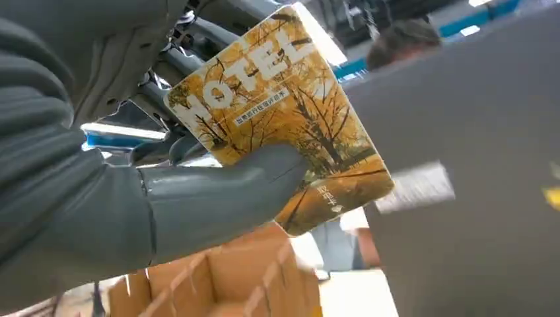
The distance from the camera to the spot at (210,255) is 0.294 m.
